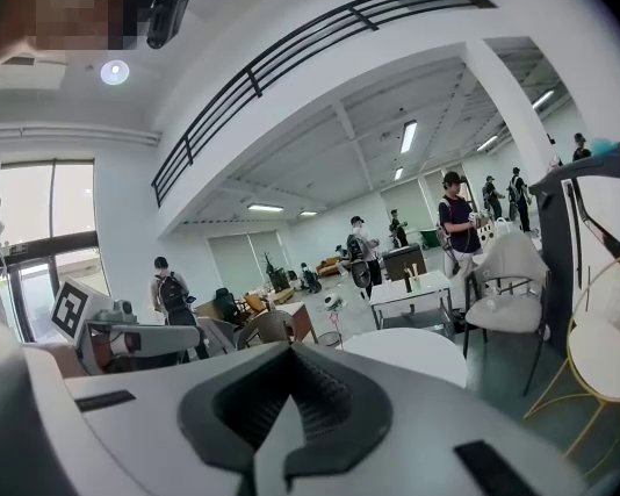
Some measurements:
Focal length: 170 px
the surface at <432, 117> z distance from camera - 261.7 centimetres
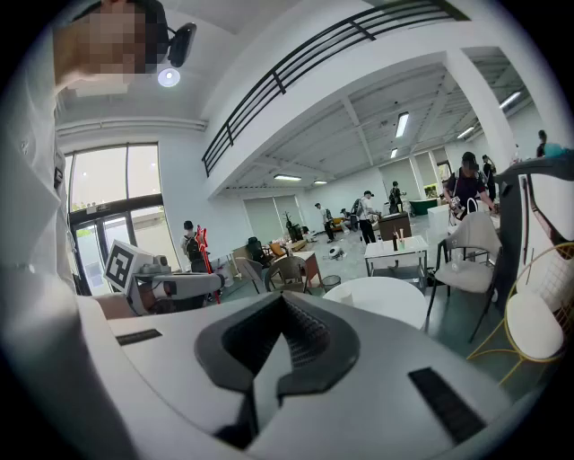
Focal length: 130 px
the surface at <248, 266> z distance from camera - 178.6 centimetres
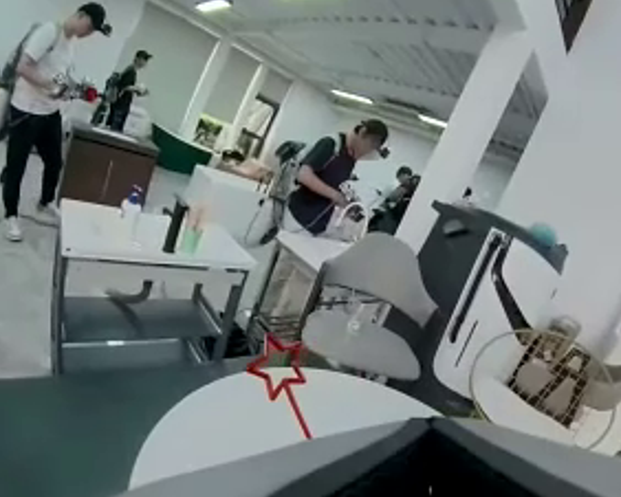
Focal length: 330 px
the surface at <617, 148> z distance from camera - 185.8 centimetres
